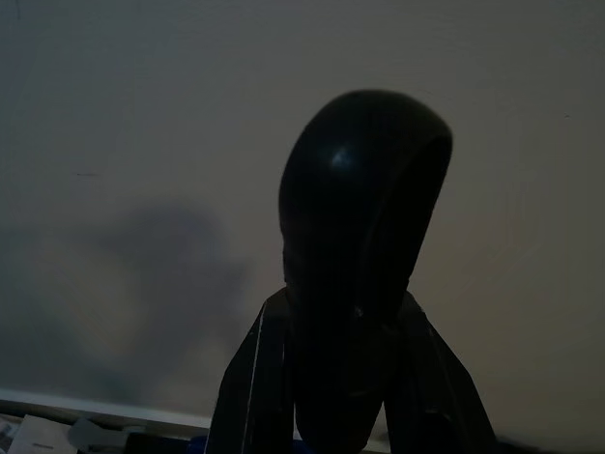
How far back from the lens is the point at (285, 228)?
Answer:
60mm, roughly.
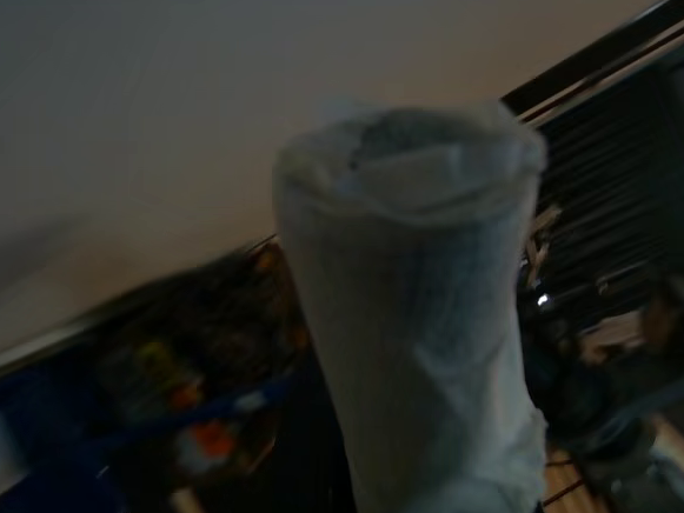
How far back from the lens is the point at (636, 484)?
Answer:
297mm, roughly.
